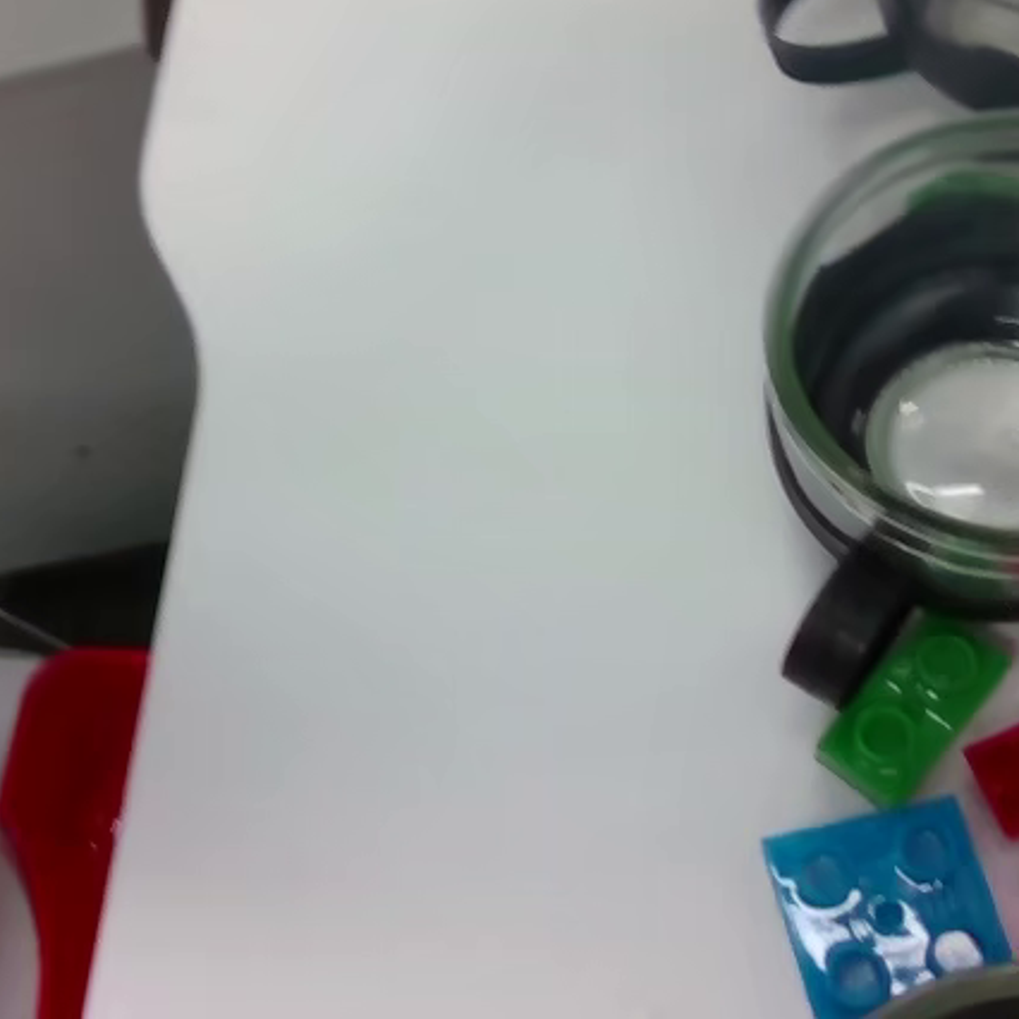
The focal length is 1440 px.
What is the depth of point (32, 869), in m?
0.71
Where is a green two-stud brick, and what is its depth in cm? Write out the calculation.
Pixel: (943, 670)
Edge pixels: (852, 785), (970, 632)
Span in pixels = √((970 - 852)² + (785 - 632)²) = 193 px
Actual span ≈ 3.2 cm
Distance from the camera = focal length · actual span / span in pixels = 1440 · 3.2 / 193 = 23.9 cm
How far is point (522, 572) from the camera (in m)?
0.27
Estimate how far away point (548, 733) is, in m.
0.26
